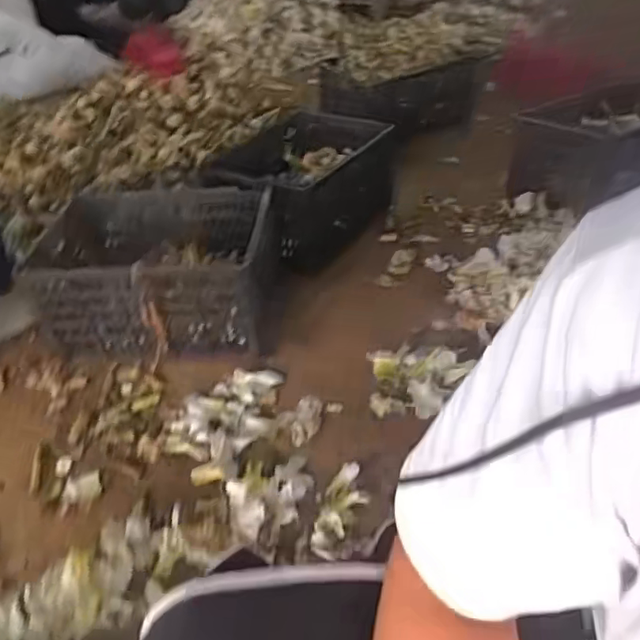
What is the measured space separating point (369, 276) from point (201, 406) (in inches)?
20.26

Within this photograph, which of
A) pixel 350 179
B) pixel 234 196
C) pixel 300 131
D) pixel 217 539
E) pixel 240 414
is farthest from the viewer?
pixel 350 179

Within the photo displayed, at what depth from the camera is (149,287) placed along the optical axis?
3.493ft

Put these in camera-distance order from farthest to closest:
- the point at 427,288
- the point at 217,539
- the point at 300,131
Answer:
the point at 300,131, the point at 427,288, the point at 217,539

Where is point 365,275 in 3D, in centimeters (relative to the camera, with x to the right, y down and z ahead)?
(10.6, -10.2, 137.5)

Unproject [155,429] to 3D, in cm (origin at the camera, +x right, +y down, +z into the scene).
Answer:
(-29.5, 19.6, 107.3)

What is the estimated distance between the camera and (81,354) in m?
1.182

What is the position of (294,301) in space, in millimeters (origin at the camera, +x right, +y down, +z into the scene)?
(-56, -40, 1316)

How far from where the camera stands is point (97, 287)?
108.5cm

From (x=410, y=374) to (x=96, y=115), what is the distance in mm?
1612

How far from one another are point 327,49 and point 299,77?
0.210 meters

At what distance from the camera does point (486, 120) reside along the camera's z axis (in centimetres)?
209.6

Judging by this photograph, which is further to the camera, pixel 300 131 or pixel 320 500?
pixel 300 131

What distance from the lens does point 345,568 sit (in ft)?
1.374

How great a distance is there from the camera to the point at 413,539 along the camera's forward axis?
0.323 metres

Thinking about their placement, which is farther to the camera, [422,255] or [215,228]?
[422,255]

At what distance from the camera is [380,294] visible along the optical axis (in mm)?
1361

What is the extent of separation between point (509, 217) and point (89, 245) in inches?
40.57

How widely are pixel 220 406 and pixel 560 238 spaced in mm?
797

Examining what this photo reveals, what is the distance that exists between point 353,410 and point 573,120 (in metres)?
1.222

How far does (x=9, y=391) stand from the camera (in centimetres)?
123.7

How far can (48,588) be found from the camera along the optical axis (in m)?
0.843

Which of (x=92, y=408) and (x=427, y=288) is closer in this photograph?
(x=92, y=408)
